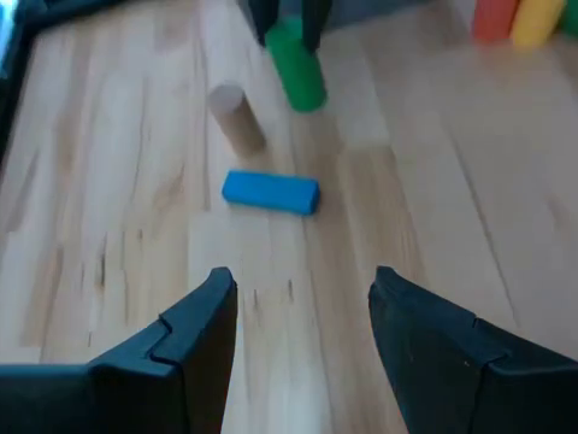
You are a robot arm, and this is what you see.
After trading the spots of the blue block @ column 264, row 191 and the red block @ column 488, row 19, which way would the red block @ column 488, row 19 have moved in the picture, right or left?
left

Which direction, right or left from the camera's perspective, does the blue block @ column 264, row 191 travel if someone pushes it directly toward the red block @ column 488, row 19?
right

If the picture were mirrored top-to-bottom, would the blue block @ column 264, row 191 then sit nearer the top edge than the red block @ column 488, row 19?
yes

